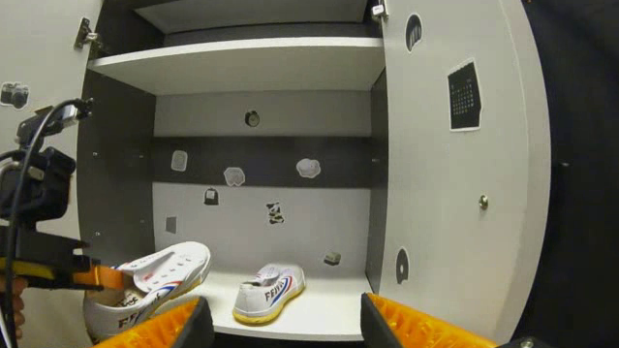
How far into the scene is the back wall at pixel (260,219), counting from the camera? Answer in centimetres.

Roughly 70.7 cm

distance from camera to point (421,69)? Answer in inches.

Roughly 9.8 in

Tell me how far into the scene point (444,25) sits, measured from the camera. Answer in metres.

Roughly 0.183 m

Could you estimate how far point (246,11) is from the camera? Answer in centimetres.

Roughly 57.8 cm

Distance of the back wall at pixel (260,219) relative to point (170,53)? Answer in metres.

Roughly 0.457 m

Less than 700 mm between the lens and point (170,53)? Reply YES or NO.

YES

